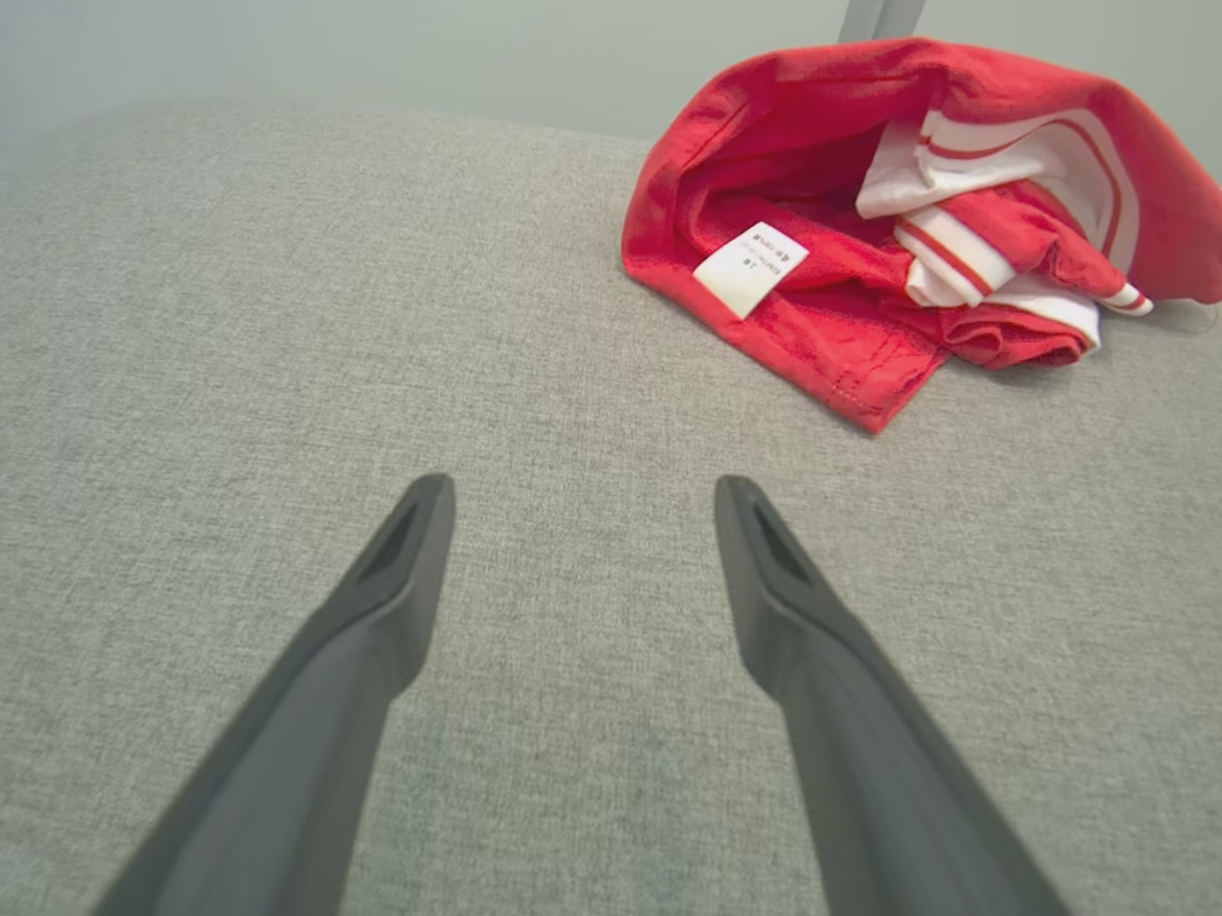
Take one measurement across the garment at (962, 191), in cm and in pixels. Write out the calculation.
Real size ≈ 18.0 cm
Edges: (670, 296), (1161, 121)
Size in the image = √((1161 − 670)² + (296 − 121)²) = 521 px
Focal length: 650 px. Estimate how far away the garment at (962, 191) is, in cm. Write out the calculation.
Distance = focal length × real size / size in the image = 650 × 18.0 / 521 = 22.5 cm
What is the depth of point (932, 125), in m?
0.22
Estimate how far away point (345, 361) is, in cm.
21.1
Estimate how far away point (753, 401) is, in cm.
21.3
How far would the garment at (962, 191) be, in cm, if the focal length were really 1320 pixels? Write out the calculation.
Distance = focal length × real size / size in the image = 1320 × 18.0 / 521 = 45.6 cm
